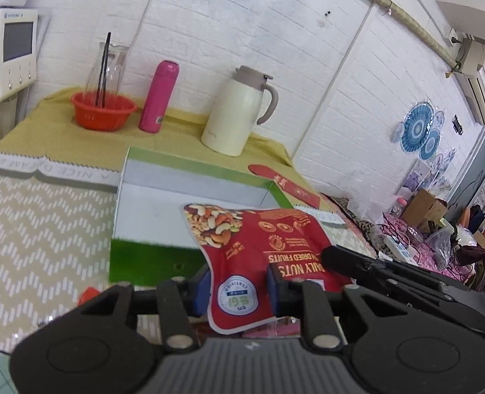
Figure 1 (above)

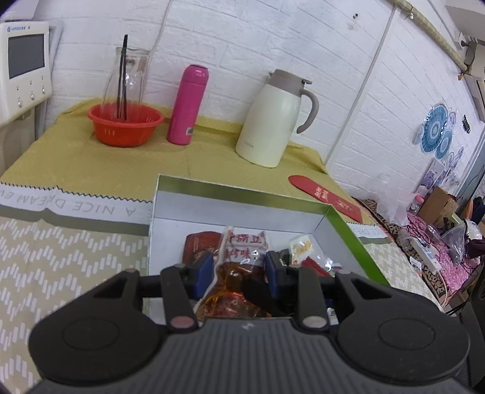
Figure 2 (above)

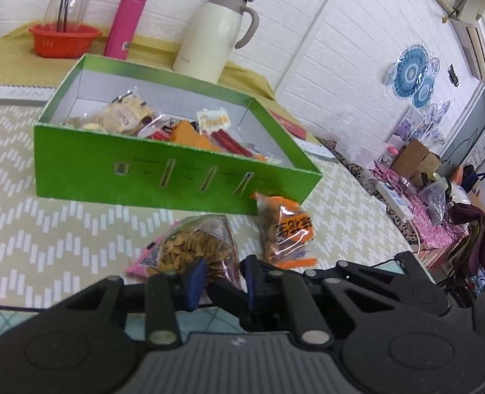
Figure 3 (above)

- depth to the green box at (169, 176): 21 cm
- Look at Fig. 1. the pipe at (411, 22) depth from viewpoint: 66 cm
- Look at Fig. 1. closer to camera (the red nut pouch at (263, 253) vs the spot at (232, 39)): the red nut pouch at (263, 253)
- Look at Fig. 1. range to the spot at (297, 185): 74 cm
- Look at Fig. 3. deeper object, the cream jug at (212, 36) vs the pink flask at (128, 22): the cream jug
